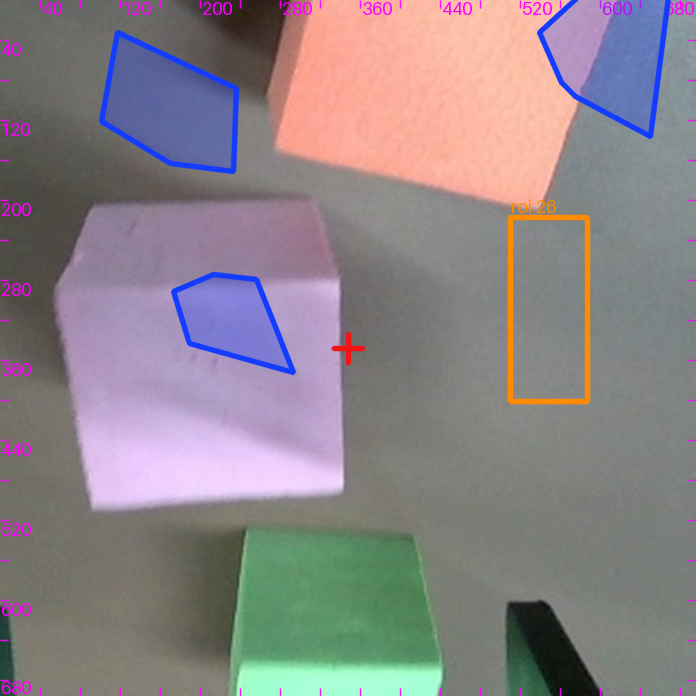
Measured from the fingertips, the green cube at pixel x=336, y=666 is 93 mm away.
